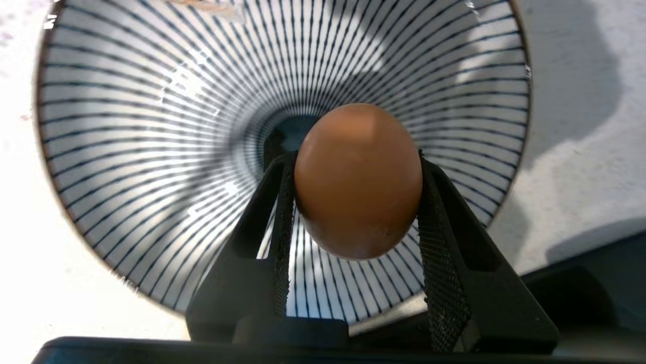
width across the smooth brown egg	1.7 inches
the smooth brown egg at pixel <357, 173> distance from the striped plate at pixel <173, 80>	3.2 inches
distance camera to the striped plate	4.9 inches
